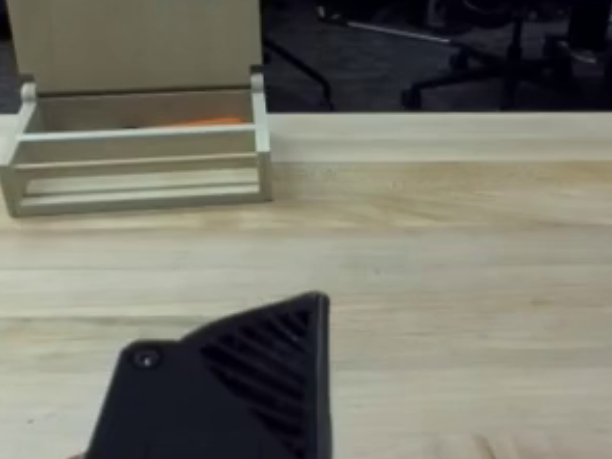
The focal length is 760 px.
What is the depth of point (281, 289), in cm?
47.2
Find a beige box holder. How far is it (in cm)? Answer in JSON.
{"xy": [142, 133], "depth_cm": 55.1}
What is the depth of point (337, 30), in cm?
332.7
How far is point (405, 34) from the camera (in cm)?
327.5
